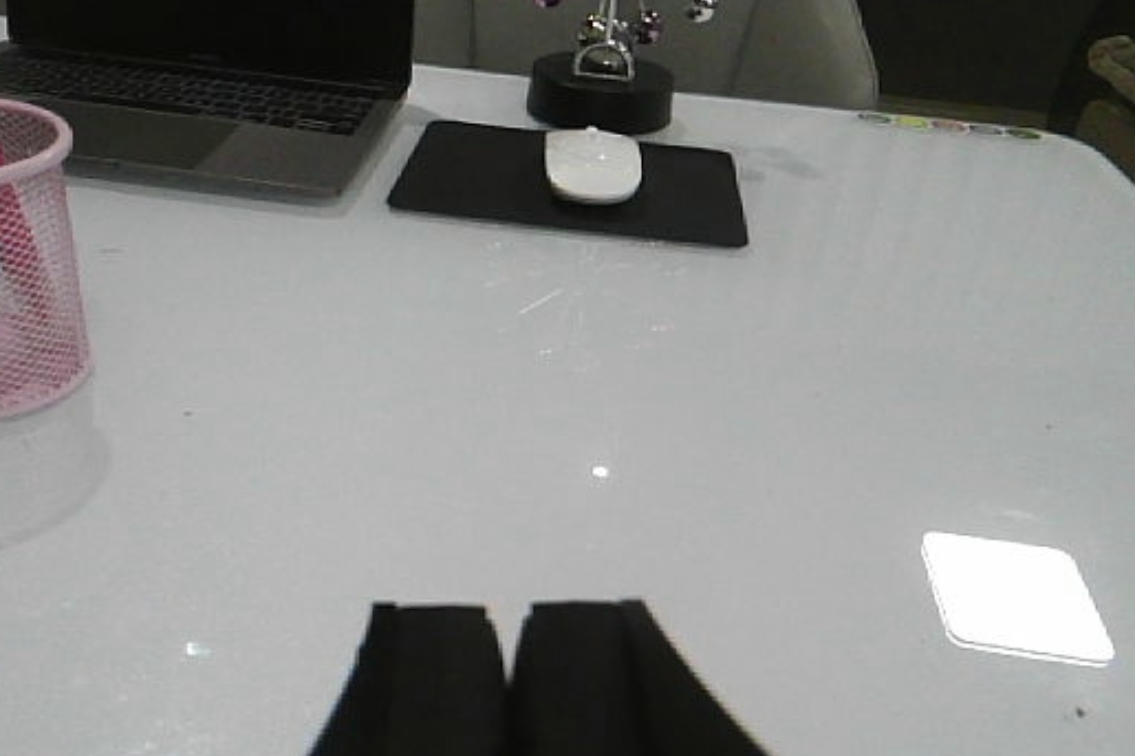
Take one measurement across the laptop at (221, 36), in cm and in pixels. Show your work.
Actual size ≈ 29.8 cm
Endpoints: (8, 29), (411, 44)
Size in the image = √((411 - 8)² + (44 - 29)²) = 403 px
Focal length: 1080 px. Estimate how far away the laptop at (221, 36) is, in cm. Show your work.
Depth = focal length × actual size / size in the image = 1080 × 29.8 / 403 = 79.9 cm
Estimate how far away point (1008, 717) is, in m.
0.328
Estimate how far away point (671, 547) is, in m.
0.383
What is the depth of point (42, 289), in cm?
40.7
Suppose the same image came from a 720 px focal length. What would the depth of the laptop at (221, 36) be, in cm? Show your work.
Depth = focal length × actual size / size in the image = 720 × 29.8 / 403 = 53.2 cm
